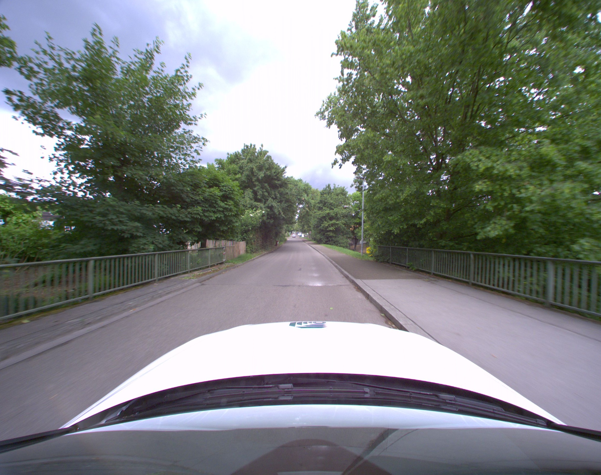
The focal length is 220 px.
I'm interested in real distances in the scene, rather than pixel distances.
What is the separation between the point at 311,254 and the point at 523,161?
18034mm

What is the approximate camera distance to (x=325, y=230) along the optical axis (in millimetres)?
45190

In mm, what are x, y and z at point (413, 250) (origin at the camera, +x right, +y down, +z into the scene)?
(4835, 620, 9973)

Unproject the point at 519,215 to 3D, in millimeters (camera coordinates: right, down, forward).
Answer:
(4890, -472, 5125)

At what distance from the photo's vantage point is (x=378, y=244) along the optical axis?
1494 centimetres

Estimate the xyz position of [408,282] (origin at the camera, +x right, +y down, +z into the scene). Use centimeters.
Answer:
(328, 143, 713)

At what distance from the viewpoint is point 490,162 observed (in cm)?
560

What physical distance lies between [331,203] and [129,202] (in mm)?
36626

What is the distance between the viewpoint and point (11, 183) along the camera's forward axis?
4140mm

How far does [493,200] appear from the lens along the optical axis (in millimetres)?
5711

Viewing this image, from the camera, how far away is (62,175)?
846 cm

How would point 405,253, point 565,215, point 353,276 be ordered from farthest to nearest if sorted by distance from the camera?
1. point 405,253
2. point 353,276
3. point 565,215

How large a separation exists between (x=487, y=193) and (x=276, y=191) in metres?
20.0

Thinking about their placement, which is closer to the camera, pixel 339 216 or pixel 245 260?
pixel 245 260

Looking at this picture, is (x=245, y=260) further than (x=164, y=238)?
Yes

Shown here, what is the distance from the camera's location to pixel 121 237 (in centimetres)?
872

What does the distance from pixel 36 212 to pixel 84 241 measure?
5.46ft

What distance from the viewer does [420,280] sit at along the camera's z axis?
7253 mm

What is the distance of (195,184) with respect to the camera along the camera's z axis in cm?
1028

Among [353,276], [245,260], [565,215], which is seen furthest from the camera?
[245,260]

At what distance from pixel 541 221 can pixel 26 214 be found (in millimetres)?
15026

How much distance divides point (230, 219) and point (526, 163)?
1249cm

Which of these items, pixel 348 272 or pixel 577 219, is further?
pixel 348 272
